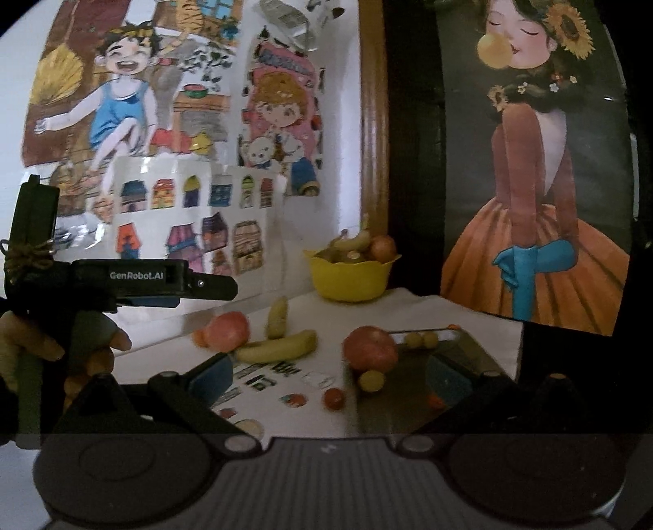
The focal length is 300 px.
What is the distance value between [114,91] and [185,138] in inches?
6.24

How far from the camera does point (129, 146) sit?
352 millimetres

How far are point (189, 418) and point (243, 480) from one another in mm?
27

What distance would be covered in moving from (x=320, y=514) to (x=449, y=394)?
0.08 metres

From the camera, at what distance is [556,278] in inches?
26.82

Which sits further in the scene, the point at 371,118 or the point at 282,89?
the point at 371,118

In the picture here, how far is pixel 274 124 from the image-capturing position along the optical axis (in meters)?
0.58

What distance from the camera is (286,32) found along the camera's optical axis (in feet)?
1.70

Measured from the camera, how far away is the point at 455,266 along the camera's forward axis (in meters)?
0.87

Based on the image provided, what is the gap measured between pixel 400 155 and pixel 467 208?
252 millimetres

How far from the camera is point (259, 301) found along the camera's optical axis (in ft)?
2.05

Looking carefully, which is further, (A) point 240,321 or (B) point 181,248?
(B) point 181,248

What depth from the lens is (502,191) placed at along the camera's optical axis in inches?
28.88

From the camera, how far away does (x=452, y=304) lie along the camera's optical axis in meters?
0.66

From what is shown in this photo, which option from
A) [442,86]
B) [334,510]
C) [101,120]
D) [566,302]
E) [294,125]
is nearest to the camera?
[334,510]

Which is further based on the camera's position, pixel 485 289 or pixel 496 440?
pixel 485 289

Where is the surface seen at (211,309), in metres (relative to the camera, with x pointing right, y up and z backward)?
(-0.217, -0.048, -0.528)

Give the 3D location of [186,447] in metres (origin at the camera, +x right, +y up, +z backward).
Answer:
(-0.029, -0.033, -0.050)

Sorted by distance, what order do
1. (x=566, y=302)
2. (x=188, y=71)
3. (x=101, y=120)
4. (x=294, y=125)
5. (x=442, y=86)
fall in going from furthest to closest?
(x=442, y=86) > (x=566, y=302) > (x=294, y=125) > (x=188, y=71) > (x=101, y=120)

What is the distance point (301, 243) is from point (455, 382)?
640 mm

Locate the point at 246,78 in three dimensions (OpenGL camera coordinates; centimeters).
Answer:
(-16.5, 40.9, -48.7)

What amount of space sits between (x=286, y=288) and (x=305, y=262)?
0.09 meters

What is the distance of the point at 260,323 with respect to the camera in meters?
0.55
